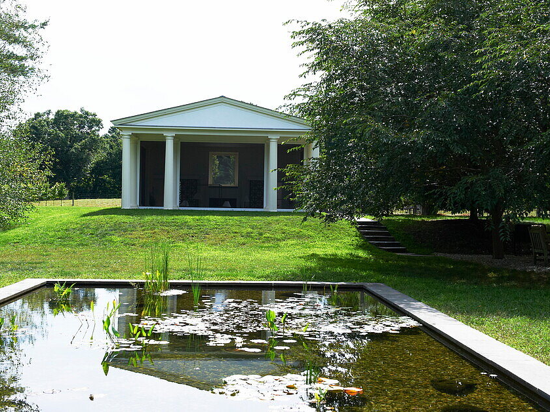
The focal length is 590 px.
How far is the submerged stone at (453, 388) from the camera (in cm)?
390.6
